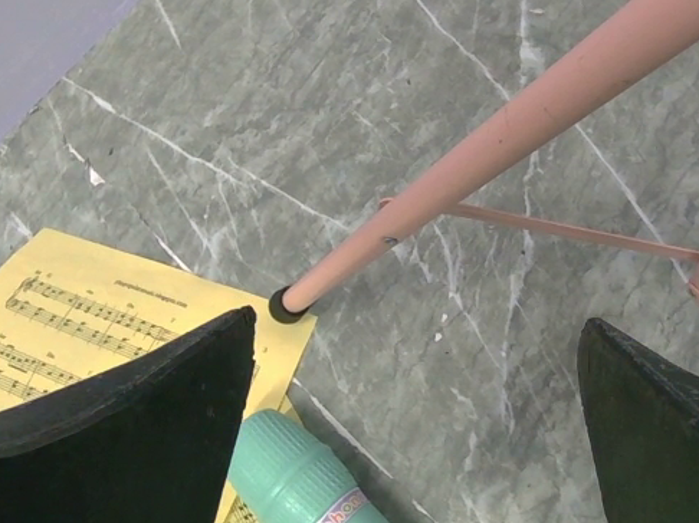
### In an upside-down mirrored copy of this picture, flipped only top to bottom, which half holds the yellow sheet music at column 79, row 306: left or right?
left

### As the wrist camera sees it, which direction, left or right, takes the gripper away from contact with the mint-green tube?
right

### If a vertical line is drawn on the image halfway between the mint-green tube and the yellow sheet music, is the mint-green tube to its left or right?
right

